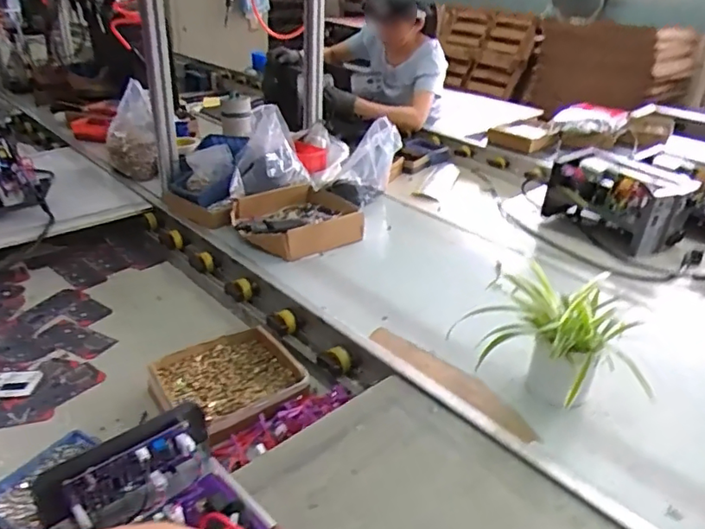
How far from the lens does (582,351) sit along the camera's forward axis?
80.0 centimetres

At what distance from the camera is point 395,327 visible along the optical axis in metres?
1.010

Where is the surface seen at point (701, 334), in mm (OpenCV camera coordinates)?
(636, 127, 1031)

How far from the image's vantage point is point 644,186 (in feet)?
4.413

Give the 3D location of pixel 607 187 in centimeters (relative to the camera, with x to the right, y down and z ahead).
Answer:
(61.5, -18.6, 136.3)

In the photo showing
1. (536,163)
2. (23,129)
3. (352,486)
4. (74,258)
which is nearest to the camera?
(352,486)

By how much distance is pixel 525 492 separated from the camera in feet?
2.323

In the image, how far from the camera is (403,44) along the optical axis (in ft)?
7.205

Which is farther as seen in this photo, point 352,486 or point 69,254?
point 69,254

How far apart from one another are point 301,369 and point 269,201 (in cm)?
57.1

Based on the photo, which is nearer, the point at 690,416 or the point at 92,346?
the point at 690,416

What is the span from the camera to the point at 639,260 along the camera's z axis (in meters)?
1.288

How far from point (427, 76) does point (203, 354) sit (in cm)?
158.6

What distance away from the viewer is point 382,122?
61.00 inches

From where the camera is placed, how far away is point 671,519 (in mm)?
672

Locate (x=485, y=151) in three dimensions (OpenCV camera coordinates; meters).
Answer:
(0.491, -0.415, 2.080)

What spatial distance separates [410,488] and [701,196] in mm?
1198

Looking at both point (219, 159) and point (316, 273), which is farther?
point (219, 159)

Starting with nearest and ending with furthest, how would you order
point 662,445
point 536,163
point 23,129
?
point 662,445 → point 536,163 → point 23,129

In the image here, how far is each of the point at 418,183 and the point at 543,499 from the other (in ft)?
4.396

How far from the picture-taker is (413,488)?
2.304 feet

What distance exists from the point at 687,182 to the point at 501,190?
2.296 ft

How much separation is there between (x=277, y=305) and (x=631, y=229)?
0.844 metres
